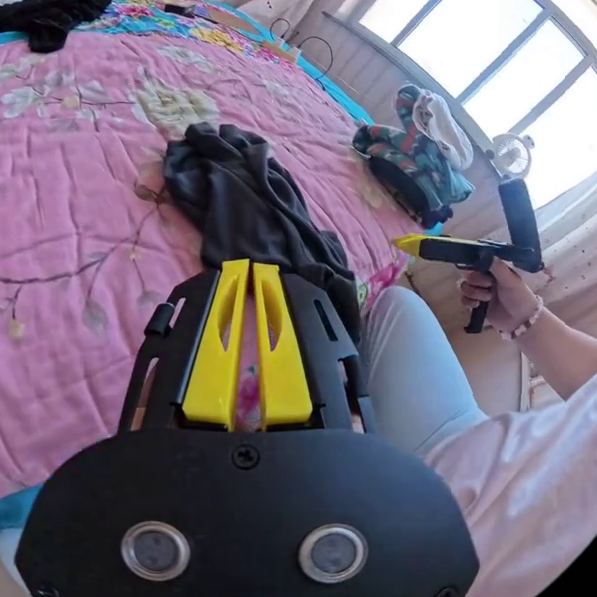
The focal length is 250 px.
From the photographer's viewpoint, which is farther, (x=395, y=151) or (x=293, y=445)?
(x=395, y=151)

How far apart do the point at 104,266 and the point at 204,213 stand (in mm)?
142

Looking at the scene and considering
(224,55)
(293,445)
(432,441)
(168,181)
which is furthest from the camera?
(224,55)

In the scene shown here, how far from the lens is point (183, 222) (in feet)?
0.941

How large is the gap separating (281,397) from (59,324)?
0.238 metres

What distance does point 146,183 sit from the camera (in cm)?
27.1

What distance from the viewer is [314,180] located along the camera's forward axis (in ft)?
1.622

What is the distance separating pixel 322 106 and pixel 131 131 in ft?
2.505

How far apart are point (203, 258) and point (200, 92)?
0.437 m

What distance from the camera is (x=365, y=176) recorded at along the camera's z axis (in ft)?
2.190

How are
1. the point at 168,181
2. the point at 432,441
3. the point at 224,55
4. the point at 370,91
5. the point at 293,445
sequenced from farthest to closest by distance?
the point at 370,91, the point at 224,55, the point at 432,441, the point at 168,181, the point at 293,445

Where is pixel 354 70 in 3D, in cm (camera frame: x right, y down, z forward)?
(52.9, -172.0, 140.7)

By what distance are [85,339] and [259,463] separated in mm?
231

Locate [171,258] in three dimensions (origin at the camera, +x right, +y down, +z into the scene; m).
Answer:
(-0.147, -0.044, 0.261)

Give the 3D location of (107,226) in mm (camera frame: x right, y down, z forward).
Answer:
(-220, -79, 225)

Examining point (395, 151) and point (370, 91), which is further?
point (370, 91)

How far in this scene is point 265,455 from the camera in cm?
5.2

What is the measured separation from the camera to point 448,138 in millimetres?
598

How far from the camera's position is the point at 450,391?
15.81 inches

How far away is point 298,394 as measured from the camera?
0.234 ft

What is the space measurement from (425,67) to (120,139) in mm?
2225

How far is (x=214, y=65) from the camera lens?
0.471 m
